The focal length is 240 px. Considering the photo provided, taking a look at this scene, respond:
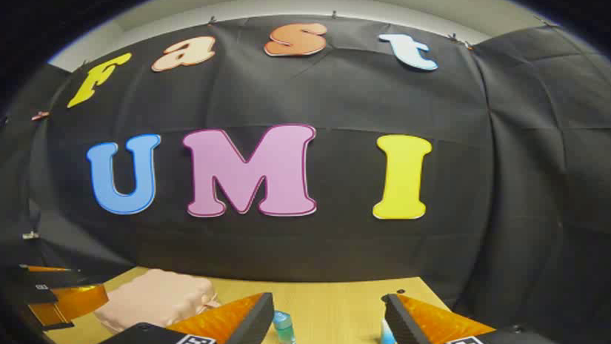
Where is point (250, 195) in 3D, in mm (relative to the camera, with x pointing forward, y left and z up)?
(640, 152, -70)

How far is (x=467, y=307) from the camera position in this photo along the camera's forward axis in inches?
24.77

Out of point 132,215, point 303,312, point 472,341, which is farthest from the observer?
point 132,215

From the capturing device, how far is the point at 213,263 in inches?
26.41

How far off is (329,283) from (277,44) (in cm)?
89.4

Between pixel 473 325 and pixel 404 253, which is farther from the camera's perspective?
pixel 404 253

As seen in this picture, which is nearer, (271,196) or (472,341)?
(472,341)

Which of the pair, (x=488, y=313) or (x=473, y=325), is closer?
(x=473, y=325)

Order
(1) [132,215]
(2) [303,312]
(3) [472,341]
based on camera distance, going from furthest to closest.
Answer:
(1) [132,215], (2) [303,312], (3) [472,341]

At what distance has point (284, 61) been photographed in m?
0.640

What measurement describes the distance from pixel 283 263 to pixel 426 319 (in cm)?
64.2

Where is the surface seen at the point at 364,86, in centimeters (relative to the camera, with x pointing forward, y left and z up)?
(64.2, -16.3, 29.1)

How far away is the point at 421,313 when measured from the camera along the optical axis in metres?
0.094

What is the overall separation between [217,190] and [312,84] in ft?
1.421

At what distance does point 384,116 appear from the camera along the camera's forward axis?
643 millimetres

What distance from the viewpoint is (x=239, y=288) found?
2.140 feet

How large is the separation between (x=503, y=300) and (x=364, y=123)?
853mm

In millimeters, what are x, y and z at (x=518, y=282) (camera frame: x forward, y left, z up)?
(470, -722, -385)

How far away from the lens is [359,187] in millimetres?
647

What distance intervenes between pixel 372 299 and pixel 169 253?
68.1 cm

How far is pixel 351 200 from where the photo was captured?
0.648 metres

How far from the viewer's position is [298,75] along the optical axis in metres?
0.640

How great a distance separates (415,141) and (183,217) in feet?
2.428
